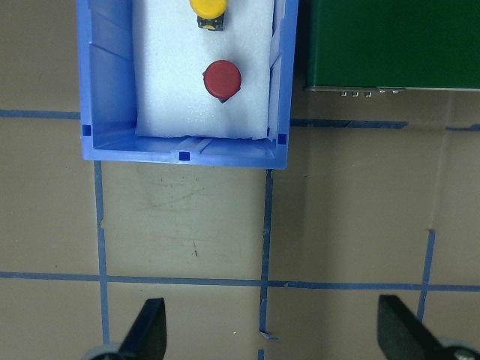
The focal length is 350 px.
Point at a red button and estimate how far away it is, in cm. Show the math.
Pixel: (222, 78)
Edge pixels: (209, 92), (236, 66)
Apparent size = √((236 − 209)² + (92 − 66)²) = 37 px
True size ≈ 3.8 cm
Depth = focal length × true size ÷ apparent size = 350 × 3.8 ÷ 37 = 35.9 cm
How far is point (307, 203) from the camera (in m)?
0.495
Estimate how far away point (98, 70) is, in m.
0.344
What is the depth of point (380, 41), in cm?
38.2
